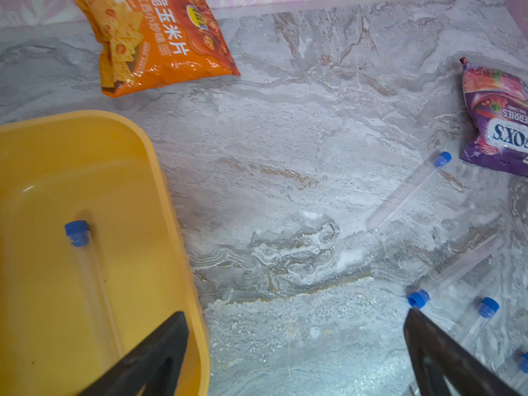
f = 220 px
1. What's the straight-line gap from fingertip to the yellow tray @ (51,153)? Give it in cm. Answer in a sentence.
Measured from the fingertips, the yellow tray @ (51,153) is 25.6 cm away.
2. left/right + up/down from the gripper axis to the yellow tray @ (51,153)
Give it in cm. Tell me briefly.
Move the gripper 21.9 cm left and 2.9 cm up.
